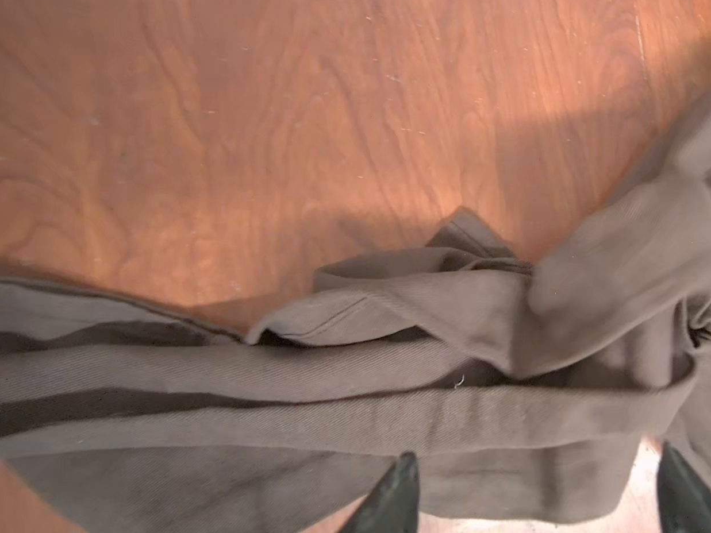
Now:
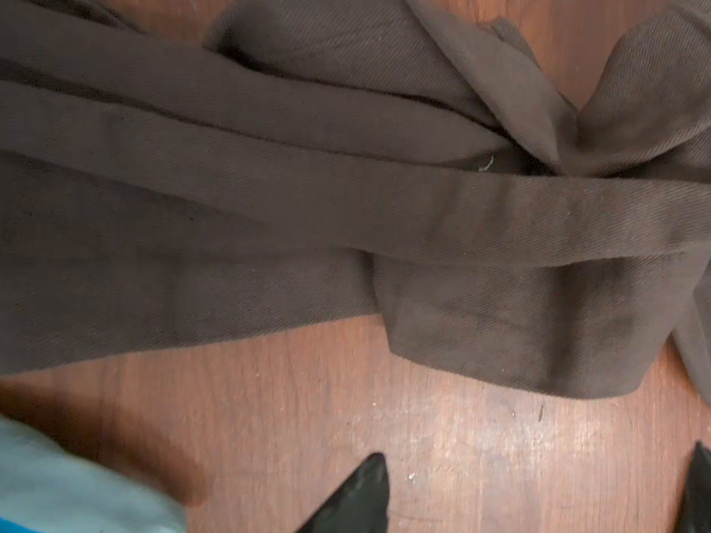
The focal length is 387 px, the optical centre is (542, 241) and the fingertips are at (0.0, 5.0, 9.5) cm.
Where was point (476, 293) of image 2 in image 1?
[474, 456]
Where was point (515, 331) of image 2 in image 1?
[510, 475]
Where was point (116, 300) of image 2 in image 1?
[226, 526]
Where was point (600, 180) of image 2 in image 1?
[543, 389]
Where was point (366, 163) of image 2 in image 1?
[372, 402]
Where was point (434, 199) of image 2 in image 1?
[426, 414]
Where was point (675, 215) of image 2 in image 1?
[600, 415]
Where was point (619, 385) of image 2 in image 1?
[597, 511]
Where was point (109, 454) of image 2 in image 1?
out of view
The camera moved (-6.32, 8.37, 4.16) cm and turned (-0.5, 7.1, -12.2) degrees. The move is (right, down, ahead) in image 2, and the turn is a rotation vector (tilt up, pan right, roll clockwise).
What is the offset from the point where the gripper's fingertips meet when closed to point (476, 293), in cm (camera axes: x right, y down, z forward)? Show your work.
Same point in image 1: (474, 456)
Lens distortion: small, but non-square pixels can throw off triangulation
Depth by eye ≈ 18.6 cm
Right of the camera ≈ -3.2 cm
Down from the camera ≈ 2.3 cm
From the fingertips = (right, down, depth) − fingertips = (-3.2, 2.3, 18.6) − (0.0, 5.0, 9.5) = (-3.2, -2.7, 9.1) cm
Between the fingers? no
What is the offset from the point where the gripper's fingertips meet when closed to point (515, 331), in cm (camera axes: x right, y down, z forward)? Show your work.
Same point in image 1: (510, 475)
Lens distortion: small, but non-square pixels can throw off triangulation
Depth by eye ≈ 18.9 cm
Right of the camera ≈ -1.3 cm
Down from the camera ≈ 4.1 cm
From the fingertips = (right, down, depth) − fingertips = (-1.3, 4.1, 18.9) − (0.0, 5.0, 9.5) = (-1.3, -0.9, 9.4) cm
Between the fingers? no
